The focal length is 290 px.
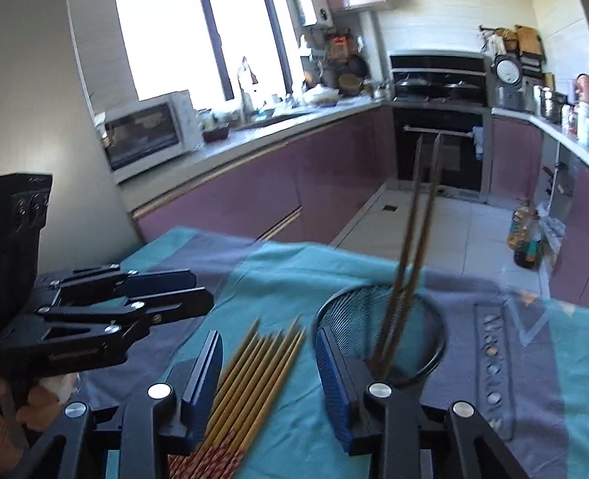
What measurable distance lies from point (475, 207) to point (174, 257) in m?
2.194

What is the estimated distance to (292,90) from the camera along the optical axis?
2.175m

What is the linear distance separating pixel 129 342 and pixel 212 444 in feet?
0.481

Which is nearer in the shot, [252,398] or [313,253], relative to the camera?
[252,398]

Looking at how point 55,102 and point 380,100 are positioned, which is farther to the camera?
point 380,100

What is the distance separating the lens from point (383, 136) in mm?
2168

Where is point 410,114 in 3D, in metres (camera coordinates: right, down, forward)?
(0.913, -0.983, 1.967)

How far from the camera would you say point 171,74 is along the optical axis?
1.281 metres

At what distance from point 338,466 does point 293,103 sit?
226.5 centimetres

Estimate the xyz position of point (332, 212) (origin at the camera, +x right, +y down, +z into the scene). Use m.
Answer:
(0.212, -0.152, 1.594)

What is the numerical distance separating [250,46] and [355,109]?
0.921m

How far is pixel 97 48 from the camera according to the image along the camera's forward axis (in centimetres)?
81.5

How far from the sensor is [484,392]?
186 mm

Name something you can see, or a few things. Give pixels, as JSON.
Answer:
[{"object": "mesh holder", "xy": [378, 316]}]

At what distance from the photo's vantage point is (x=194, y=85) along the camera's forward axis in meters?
1.432

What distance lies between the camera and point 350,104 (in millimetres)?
1841

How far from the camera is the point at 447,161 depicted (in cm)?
198.6

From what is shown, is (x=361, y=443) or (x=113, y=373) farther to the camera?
(x=113, y=373)
